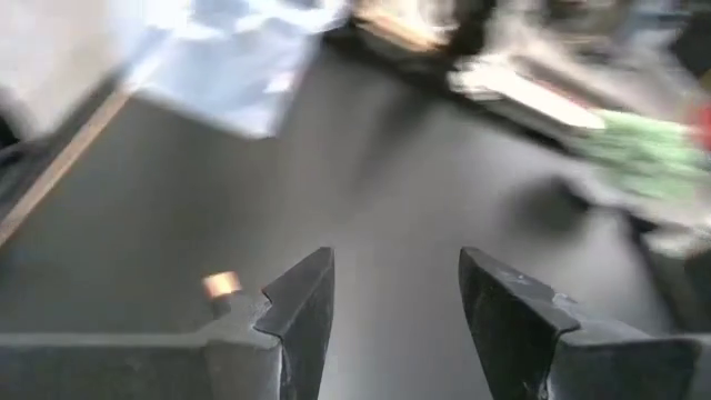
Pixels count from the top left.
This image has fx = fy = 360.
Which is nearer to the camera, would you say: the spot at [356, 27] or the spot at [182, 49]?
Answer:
Between the spot at [356, 27] and the spot at [182, 49], the lens is nearest to the spot at [182, 49].
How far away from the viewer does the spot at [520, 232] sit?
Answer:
The camera sees the spot at [520, 232] at a depth of 48.6 cm.
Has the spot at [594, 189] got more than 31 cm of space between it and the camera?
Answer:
yes
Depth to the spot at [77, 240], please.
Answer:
The camera sees the spot at [77, 240] at a depth of 25.4 cm.
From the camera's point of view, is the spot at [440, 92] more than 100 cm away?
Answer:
no
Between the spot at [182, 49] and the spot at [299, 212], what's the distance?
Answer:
The spot at [182, 49] and the spot at [299, 212] sit about 23.7 cm from each other.
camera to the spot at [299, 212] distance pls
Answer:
As far as I can tell, the spot at [299, 212] is 35.1 cm from the camera.
